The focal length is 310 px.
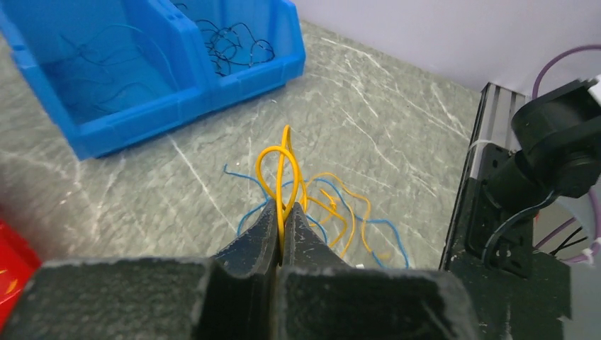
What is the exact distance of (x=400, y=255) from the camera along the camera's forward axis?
32.3cm

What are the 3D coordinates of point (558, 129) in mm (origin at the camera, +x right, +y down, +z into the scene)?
(235, -38, 275)

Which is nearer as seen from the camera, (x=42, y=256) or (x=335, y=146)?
(x=42, y=256)

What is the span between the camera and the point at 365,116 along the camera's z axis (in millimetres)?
457

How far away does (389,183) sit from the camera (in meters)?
0.382

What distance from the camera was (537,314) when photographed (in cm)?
29.8

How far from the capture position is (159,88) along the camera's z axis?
1.386ft

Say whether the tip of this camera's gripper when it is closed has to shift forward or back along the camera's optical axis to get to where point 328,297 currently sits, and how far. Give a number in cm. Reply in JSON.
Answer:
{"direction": "back", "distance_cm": 11.8}

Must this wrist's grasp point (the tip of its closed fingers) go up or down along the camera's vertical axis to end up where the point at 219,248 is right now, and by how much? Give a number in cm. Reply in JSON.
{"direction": "down", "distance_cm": 5.7}

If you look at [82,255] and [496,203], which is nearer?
[82,255]

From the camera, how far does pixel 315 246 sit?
8.9cm

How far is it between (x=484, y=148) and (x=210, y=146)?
0.384 m

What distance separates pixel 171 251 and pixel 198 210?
0.164 ft

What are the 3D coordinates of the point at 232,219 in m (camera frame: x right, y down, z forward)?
(-0.070, 0.050, 0.319)

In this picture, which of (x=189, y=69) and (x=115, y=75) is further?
(x=115, y=75)

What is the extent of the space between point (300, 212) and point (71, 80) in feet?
1.452

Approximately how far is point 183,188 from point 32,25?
0.300 m

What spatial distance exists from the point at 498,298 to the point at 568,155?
151 mm

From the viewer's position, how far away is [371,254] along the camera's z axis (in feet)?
1.042

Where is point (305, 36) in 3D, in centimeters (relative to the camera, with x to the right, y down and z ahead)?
(1.2, -25.9, 58.3)

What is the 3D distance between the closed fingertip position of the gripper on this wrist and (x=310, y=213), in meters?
0.192

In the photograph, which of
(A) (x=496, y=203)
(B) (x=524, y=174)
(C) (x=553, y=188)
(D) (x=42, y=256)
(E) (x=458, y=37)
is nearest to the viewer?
(D) (x=42, y=256)

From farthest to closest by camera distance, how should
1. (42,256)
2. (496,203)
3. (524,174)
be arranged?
(496,203) > (524,174) > (42,256)

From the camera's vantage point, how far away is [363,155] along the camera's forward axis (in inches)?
16.00

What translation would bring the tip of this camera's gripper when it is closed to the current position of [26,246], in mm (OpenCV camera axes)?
(-206, 40, 86)

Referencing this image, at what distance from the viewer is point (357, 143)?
16.51 inches

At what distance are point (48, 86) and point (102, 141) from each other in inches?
2.54
